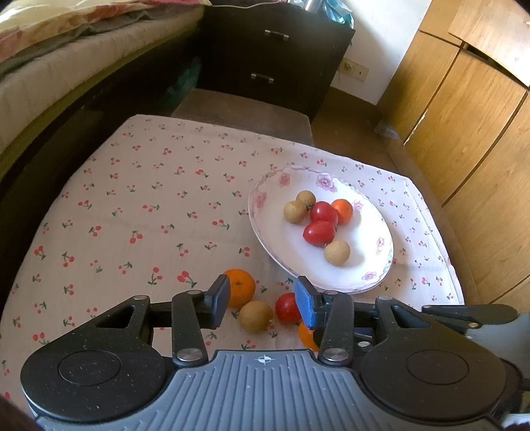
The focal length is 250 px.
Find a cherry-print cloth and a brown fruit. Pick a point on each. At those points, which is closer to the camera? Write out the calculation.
Cherry-print cloth: pixel (151, 217), depth ~ 24.7 cm
Brown fruit: pixel (254, 316), depth ~ 19.3 cm
Depths: 19.3 < 24.7
Answer: brown fruit
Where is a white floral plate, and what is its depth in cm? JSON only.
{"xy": [367, 234], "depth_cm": 30.8}
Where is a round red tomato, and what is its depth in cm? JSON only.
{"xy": [321, 211], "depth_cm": 28.5}
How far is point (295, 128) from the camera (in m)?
0.478
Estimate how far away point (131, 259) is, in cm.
21.0
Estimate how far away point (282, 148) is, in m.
0.397
